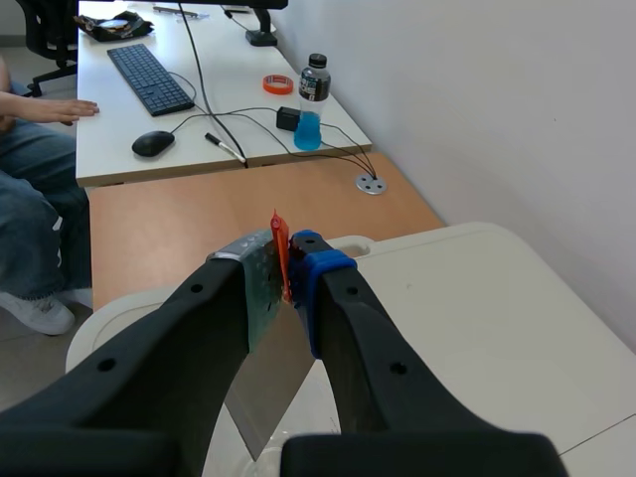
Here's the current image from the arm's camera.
### Check whether the distance from the camera to the surface at (x=40, y=66) is below 1000 mm.
1. Yes
2. No
2

### Check whether the distance from the camera to the surface at (x=560, y=177) is below 500 mm.
1. Yes
2. No
2

### Check whether the distance from the camera to the surface at (x=516, y=305) is below 300 mm.
1. No
2. Yes
1

### Check whether the distance from the camera to the surface at (x=256, y=83) is below 2000 mm.
1. Yes
2. No
1

### Check whether the distance from the camera to the surface at (x=484, y=109) is below 1000 mm.
1. Yes
2. No
1

